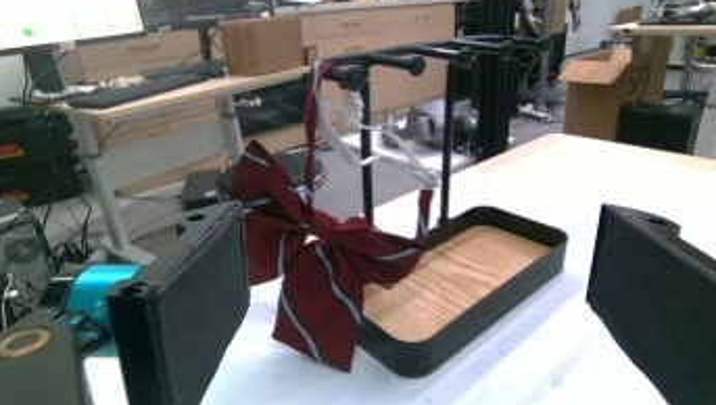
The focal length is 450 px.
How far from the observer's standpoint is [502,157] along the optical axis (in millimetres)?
706

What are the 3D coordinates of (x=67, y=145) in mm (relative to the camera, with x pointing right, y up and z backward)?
(-1471, 291, -2326)

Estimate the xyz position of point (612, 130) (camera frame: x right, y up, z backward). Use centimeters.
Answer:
(120.8, 34.2, -209.8)

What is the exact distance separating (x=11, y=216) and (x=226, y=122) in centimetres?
81.9

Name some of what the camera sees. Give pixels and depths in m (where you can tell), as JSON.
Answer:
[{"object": "black rack", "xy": [422, 57]}, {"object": "tray", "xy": [466, 259], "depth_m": 0.391}, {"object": "striped bow tie", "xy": [322, 259]}, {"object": "white hanger", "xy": [372, 163]}]

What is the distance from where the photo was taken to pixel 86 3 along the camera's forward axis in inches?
54.89

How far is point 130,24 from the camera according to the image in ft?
4.951

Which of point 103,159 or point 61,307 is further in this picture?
point 103,159

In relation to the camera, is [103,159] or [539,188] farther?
[103,159]

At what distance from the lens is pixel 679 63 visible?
371.0 cm

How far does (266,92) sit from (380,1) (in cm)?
97.0

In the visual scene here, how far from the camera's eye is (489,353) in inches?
11.83

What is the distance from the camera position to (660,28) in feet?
5.536

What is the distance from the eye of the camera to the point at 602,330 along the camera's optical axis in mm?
311

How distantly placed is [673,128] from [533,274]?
2054mm

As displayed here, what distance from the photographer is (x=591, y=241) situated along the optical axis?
0.422m

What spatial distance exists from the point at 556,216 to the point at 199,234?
18.04 inches

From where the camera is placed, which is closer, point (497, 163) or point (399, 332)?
point (399, 332)
